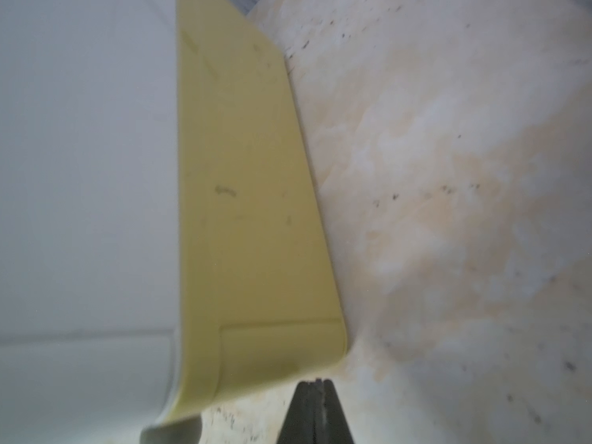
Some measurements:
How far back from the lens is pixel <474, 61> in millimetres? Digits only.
99
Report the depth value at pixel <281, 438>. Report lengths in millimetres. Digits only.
64
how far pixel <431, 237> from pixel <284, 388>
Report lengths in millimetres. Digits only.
100
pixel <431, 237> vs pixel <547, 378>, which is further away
pixel <431, 237>
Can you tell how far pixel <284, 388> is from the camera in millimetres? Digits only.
134
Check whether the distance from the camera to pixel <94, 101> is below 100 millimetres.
Yes
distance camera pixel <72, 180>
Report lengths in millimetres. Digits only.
65
